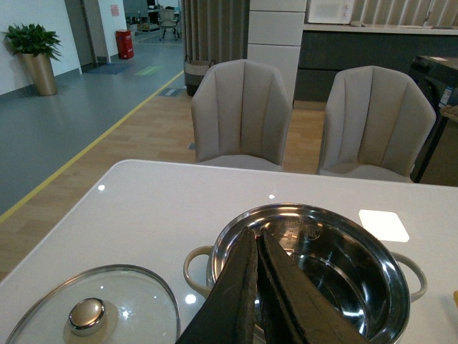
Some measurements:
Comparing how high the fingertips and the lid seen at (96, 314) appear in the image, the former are higher.
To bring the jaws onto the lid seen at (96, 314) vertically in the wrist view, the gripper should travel 27.9 centimetres down.
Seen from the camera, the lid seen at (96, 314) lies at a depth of 37.7 centimetres.
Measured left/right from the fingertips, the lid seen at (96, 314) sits 18.4 centimetres to the left.
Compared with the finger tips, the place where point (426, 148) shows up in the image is higher.
